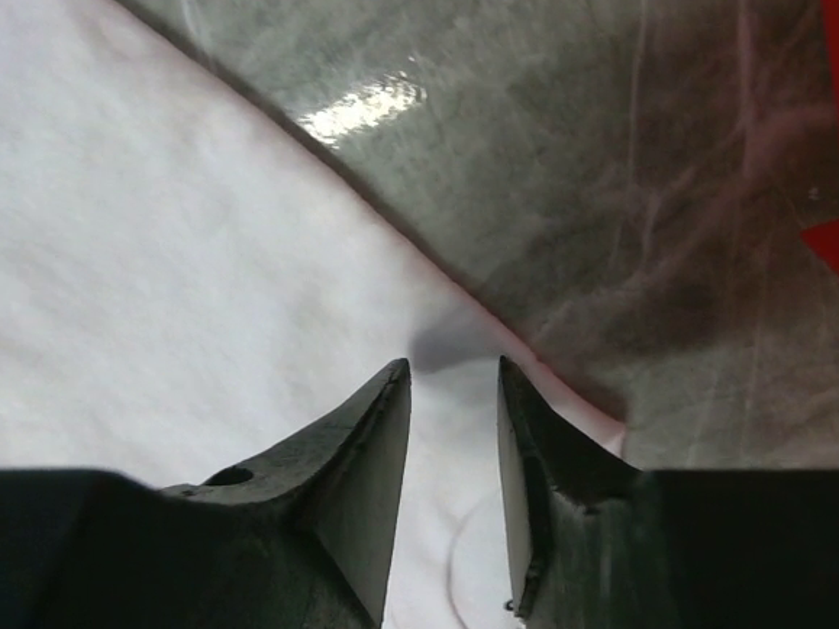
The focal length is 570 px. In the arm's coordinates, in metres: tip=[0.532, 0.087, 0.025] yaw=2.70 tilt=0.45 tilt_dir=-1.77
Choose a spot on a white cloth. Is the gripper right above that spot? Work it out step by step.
White cloth: at (202, 290)
Going straight down, the gripper lands at: (455, 361)
Gap right in the picture: about -0.069 m
Gap up in the picture: about 0.018 m
Picture right, in the arm's axes = (cos(yaw), sin(yaw)) = (cos(2.70), sin(2.70)) = (-0.904, 0.427)
Picture up, in the arm's axes = (-sin(yaw), cos(yaw)) = (-0.427, -0.904)
Move = gap right * picture right + gap up * picture up = -0.069 * (-0.904, 0.427) + 0.018 * (-0.427, -0.904) = (0.055, -0.046) m
New position = tip + move = (0.532, 0.087) + (0.055, -0.046) = (0.587, 0.041) m
Distance to move = sqrt(0.055^2 + (-0.046)^2) = 0.072 m
Lined up (within 0.02 m)? 0.072 >= 0.02, so no
